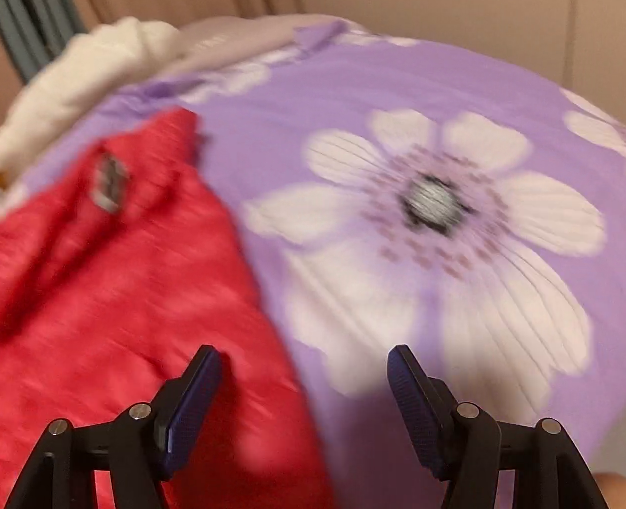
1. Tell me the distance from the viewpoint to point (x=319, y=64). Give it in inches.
14.5 inches
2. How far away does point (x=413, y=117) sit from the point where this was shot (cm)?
23.5 centimetres
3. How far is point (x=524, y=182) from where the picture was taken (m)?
0.163 metres
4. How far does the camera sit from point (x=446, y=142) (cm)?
20.4 centimetres
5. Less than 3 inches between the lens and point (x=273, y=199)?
No
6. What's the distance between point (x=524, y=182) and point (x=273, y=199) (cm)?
16.7 centimetres
